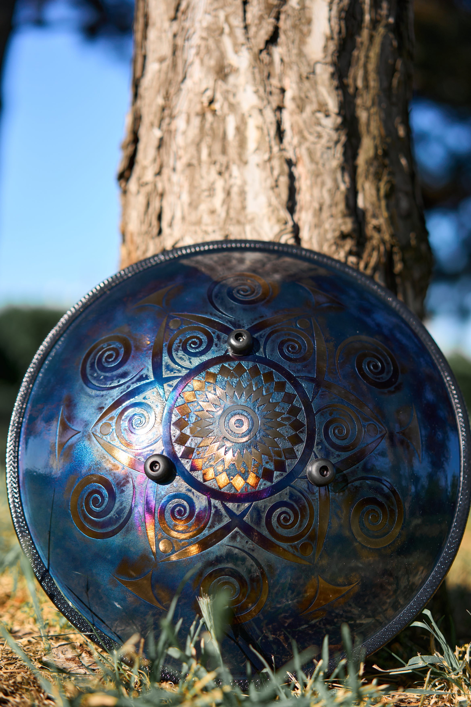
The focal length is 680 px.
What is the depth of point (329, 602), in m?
0.683
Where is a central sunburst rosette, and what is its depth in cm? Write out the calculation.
Pixel: (238, 426)
Endpoints: (171, 428), (304, 426)
Size in pixels = √((304 - 171)² + (428 - 426)²) = 133 px
Actual size ≈ 13.5 cm
Distance from the camera = focal length × actual size / size in pixels = 680 × 13.5 / 133 = 69.0 cm
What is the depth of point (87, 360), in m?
0.758
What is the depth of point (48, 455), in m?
0.728
